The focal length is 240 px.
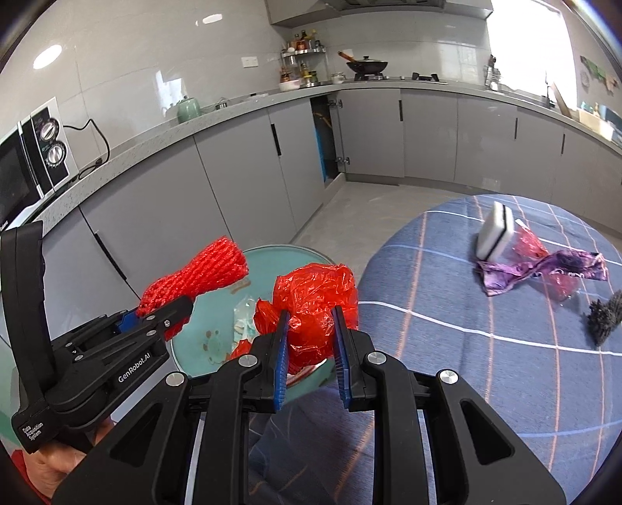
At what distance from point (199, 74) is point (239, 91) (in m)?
0.36

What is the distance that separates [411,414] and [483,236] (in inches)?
10.26

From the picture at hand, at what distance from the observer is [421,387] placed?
6.5 centimetres

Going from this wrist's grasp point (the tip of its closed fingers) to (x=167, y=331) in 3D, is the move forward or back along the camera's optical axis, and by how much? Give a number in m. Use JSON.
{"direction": "forward", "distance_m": 0.021}

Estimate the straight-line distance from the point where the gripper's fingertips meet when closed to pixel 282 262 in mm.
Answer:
228

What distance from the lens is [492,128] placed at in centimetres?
103.8

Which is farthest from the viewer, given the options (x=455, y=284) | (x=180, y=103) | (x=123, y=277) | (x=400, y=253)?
(x=180, y=103)

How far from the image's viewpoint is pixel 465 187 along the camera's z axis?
4.667 ft

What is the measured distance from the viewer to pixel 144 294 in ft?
0.55

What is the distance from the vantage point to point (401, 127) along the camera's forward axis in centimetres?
136.8

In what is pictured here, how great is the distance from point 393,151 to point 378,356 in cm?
173.4

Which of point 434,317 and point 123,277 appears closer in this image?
point 434,317

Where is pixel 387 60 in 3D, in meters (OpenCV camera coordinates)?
(0.672, -1.636, 1.442)

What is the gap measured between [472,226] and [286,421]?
0.33 metres

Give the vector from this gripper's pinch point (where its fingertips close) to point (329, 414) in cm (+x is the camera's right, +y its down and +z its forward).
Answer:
(1.4, 7.7, 1.4)

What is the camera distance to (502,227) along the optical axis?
0.632 ft

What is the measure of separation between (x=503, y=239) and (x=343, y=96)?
5.259 ft

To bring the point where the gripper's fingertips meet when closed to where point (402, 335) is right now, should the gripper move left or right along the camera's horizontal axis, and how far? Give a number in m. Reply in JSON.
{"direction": "right", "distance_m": 0.077}

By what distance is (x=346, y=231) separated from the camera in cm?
135.7

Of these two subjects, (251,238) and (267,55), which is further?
(267,55)

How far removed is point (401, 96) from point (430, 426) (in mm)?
1689

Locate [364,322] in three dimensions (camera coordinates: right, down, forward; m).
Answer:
(0.049, 0.058, 0.199)

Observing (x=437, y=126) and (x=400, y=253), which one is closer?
(x=400, y=253)

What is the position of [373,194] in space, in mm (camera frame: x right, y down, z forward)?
(471, -435, 1637)

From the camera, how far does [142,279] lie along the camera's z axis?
549 millimetres

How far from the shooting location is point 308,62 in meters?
1.71

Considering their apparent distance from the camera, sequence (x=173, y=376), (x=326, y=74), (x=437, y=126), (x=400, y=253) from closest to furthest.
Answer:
(x=173, y=376)
(x=400, y=253)
(x=437, y=126)
(x=326, y=74)
